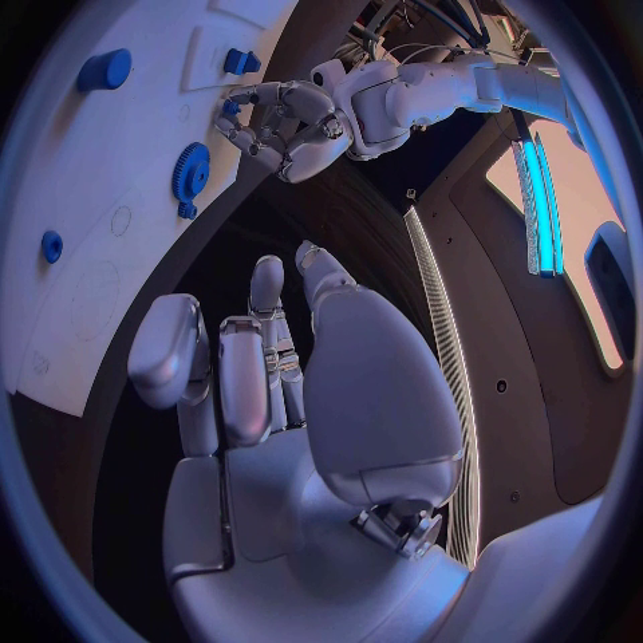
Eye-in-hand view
> Now determine: point (180,217) or point (237,194), which is farther from the camera?
point (237,194)
> Need the camera-distance difference: point (215,162) minus point (174,216). Answer in cm. Number only.
2.8
> Range to point (186,256) in cm? Number only.
25.1
> Depth of point (212,161) from the viewer in cm? Number only.
18.7
